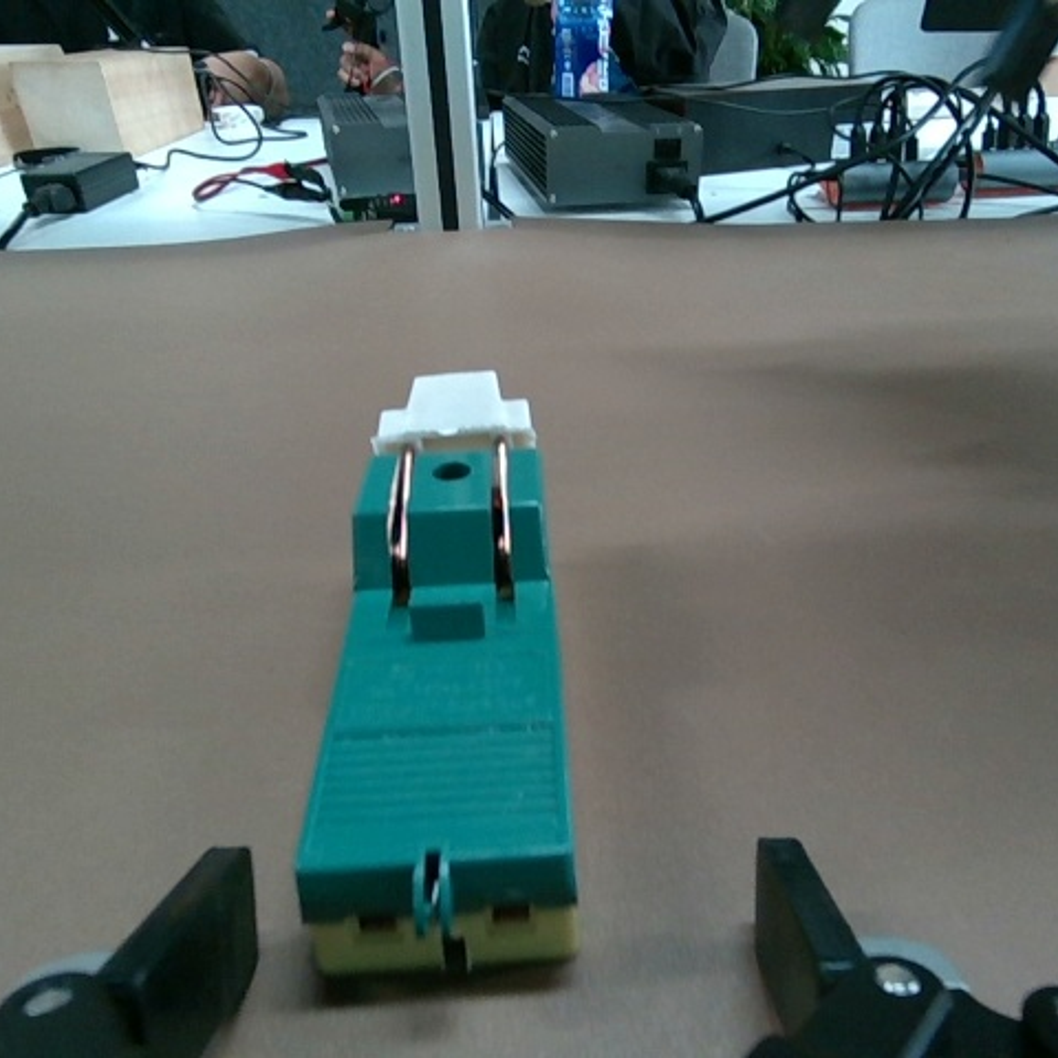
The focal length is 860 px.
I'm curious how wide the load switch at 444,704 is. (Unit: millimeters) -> I'd say 41 millimeters.
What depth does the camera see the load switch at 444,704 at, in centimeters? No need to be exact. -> 15 centimeters.
